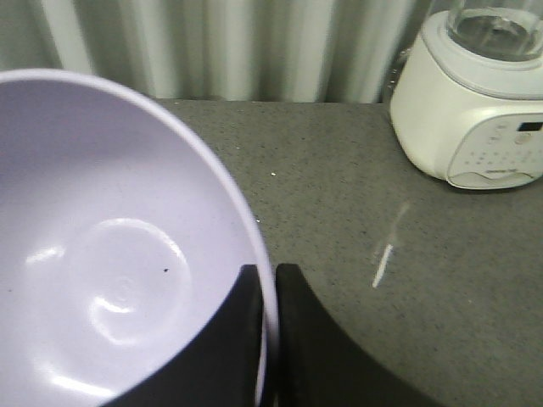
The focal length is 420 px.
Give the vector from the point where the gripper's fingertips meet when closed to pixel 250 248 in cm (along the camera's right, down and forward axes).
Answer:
(-0.7, -1.0, 2.0)

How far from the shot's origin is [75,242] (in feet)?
0.558

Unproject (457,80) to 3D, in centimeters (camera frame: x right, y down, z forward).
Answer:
(22.1, -13.1, 50.3)

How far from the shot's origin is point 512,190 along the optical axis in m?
0.618

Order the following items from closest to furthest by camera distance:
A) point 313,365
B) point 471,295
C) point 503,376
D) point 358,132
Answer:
point 313,365, point 503,376, point 471,295, point 358,132

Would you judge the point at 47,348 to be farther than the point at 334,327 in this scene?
Yes

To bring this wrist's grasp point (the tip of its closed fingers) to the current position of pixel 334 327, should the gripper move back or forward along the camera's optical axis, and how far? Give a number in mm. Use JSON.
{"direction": "back", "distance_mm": 36}

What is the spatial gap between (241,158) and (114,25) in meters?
0.287

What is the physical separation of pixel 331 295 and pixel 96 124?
1.316 ft

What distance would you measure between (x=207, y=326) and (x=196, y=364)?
0.047ft

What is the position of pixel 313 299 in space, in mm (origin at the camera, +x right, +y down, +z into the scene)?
(10, 25, 96)

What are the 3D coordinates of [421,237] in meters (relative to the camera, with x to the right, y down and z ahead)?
(0.197, 0.062, 0.554)

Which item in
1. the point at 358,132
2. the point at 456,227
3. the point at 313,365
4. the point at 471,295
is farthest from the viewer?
the point at 358,132

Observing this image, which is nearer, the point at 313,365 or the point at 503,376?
the point at 313,365

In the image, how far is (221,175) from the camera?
0.118 metres

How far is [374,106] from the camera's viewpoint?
2.409ft

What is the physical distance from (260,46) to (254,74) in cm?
4.8

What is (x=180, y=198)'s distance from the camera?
158 mm

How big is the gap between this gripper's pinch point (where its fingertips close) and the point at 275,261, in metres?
0.405

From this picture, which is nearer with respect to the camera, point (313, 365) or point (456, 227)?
point (313, 365)

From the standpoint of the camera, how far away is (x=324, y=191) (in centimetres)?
60.0

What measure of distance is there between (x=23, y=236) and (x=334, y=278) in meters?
0.396

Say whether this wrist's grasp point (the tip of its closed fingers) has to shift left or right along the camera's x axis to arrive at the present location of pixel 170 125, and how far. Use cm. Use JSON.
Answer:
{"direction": "left", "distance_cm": 3.0}

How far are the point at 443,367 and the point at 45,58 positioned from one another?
2.443ft

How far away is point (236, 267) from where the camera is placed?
14.9cm

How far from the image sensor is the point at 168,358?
6.31 inches

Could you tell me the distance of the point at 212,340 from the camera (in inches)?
3.08
